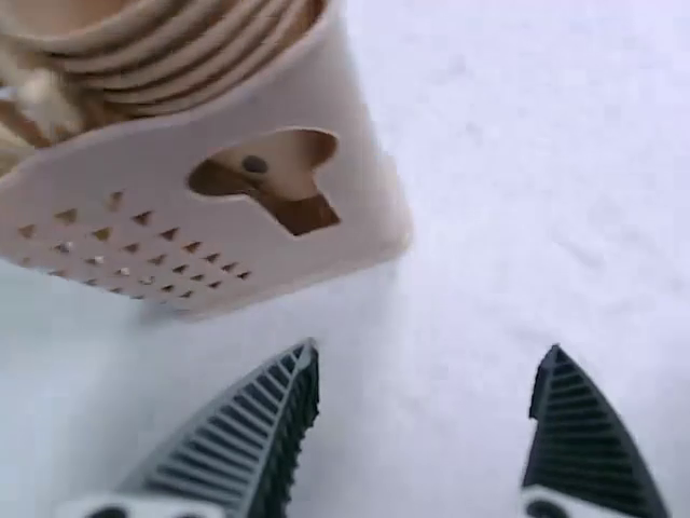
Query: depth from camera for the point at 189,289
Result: ~23.9 cm.
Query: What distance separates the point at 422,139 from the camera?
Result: ~26.9 cm.
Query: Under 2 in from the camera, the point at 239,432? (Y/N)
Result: N.
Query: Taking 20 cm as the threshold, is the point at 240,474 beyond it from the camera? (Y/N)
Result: N.
